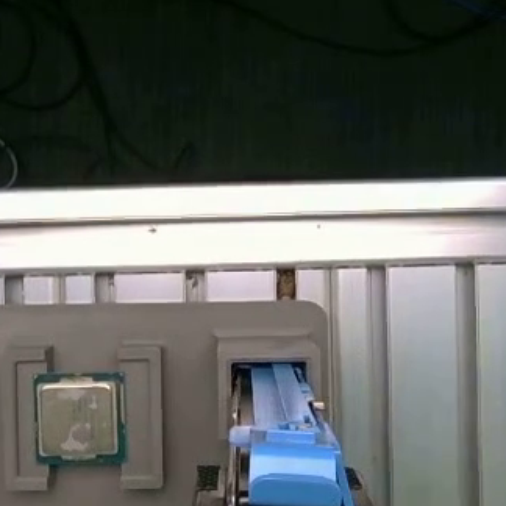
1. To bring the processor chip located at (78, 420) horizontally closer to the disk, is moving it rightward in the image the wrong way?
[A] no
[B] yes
[A] no
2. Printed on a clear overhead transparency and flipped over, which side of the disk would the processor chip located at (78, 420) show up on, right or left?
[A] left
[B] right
[B] right
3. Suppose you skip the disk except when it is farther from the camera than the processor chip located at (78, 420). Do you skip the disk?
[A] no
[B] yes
[B] yes
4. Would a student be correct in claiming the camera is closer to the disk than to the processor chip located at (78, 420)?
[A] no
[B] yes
[B] yes
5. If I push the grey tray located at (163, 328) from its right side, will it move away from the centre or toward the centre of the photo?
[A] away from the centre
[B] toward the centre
[A] away from the centre
